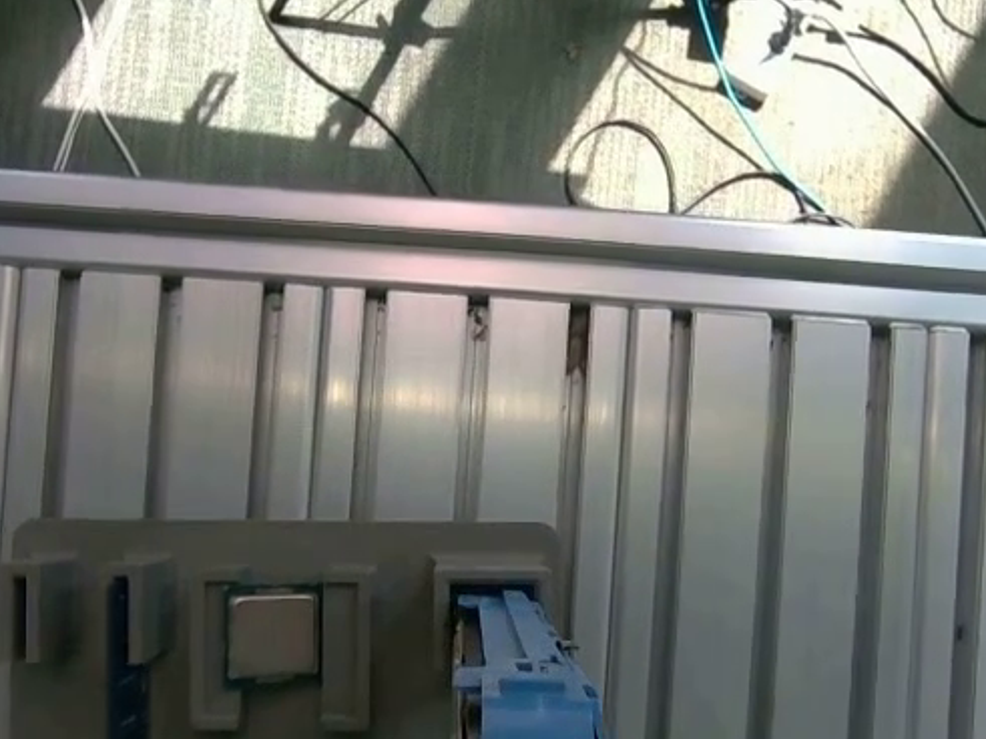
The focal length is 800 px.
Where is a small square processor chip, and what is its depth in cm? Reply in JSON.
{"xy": [270, 633], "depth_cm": 28.8}
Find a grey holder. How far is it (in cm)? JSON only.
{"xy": [91, 553], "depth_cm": 29.6}
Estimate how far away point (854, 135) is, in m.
1.175
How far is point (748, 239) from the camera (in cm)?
31.1
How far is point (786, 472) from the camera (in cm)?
31.2
